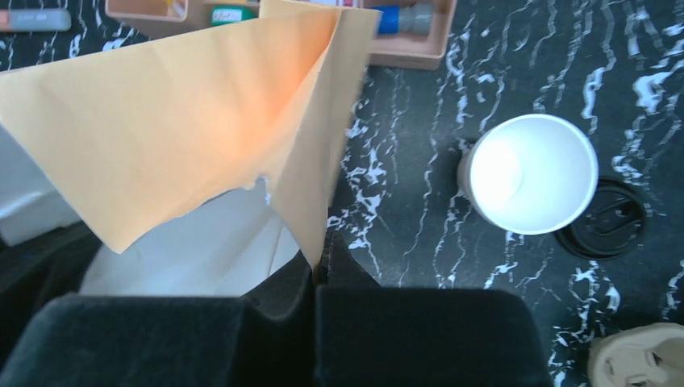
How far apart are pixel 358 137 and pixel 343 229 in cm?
10.7

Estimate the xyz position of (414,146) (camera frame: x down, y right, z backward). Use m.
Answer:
(-0.057, 0.080, -0.389)

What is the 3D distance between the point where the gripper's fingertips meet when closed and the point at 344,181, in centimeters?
25.6

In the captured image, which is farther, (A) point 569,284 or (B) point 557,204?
(A) point 569,284

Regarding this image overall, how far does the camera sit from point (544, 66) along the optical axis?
1.197 feet

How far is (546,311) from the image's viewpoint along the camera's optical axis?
382 mm

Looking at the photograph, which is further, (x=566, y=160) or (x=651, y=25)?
(x=651, y=25)

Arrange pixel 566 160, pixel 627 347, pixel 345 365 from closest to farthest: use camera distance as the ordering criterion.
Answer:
pixel 345 365 < pixel 566 160 < pixel 627 347

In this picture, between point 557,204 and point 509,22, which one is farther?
point 509,22

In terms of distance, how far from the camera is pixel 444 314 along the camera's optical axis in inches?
1.28

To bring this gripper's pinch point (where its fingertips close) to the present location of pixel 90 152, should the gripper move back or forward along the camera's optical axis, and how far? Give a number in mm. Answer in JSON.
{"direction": "back", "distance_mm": 45}

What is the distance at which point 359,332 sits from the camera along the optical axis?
3.1 centimetres

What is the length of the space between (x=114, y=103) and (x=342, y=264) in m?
0.09

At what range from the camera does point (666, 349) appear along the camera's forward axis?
1.127 feet

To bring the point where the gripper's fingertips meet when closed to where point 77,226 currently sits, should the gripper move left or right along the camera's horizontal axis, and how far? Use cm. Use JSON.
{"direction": "left", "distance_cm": 11.5}

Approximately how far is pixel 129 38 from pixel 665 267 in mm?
661

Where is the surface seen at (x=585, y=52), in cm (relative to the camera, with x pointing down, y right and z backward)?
(-15.1, 25.2, -35.8)

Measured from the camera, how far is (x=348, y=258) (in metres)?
0.11

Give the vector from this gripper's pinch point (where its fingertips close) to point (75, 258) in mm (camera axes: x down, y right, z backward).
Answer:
(10, -115, -9)

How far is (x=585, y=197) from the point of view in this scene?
25.2 centimetres

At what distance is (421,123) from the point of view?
1.268 feet

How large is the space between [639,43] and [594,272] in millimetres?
240

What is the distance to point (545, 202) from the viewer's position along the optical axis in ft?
0.86

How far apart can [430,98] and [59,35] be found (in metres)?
0.47

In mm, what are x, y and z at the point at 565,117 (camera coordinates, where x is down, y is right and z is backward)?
(-84, 235, -366)

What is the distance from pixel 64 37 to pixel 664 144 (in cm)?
70.2

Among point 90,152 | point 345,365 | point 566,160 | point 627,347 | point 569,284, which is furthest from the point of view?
point 569,284
